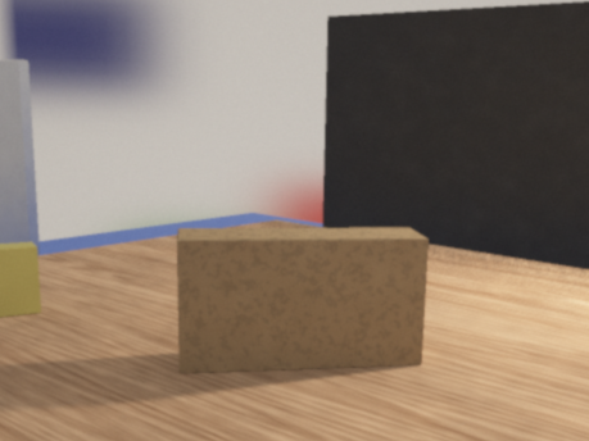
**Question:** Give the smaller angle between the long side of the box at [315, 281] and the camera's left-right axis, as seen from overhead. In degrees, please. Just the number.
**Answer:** 7

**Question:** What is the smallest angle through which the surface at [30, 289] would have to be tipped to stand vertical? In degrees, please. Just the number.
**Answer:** 0

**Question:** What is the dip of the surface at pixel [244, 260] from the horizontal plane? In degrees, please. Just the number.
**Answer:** 90

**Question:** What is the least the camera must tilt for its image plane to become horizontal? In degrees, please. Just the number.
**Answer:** 81

